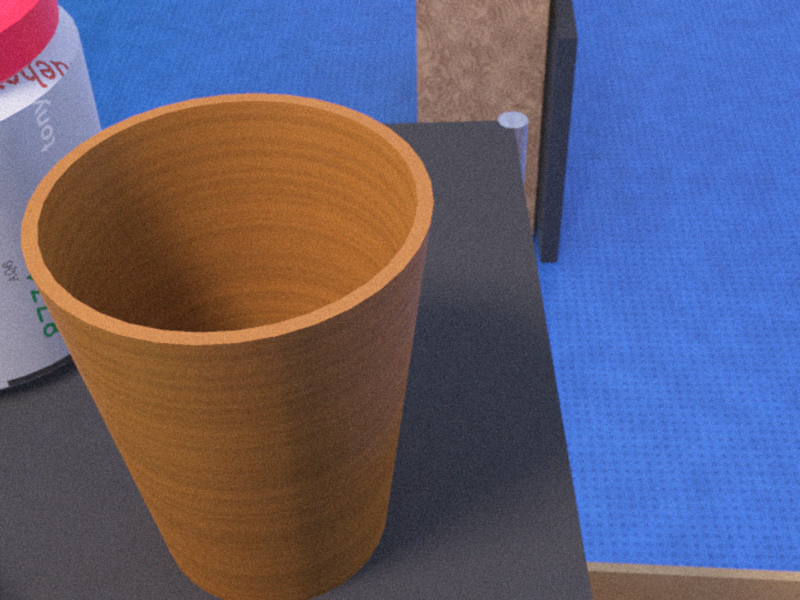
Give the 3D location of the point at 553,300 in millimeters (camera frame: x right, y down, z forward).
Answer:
(316, 1, 2343)

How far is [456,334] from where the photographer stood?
329mm

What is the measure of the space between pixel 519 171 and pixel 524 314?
72 mm

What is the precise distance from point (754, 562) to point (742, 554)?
0.074 feet

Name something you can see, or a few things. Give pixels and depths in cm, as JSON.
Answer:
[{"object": "cup", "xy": [233, 251], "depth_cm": 26.7}]

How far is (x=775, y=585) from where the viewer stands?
0.790 meters

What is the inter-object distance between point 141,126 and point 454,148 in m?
0.174

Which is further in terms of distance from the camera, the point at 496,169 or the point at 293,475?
the point at 496,169

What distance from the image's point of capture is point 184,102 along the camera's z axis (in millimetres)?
246

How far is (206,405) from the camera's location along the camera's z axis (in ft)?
0.665

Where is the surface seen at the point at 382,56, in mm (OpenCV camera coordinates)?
(-48, -661, 3090)

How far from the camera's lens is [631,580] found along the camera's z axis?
0.799 m

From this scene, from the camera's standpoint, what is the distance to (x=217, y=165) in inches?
9.98

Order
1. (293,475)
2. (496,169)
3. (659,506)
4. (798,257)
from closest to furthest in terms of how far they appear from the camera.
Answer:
(293,475) < (496,169) < (659,506) < (798,257)

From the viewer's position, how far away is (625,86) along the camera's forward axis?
2.949 meters

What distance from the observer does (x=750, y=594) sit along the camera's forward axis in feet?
2.624

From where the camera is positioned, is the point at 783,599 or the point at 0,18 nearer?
the point at 0,18

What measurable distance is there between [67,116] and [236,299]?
0.209 ft
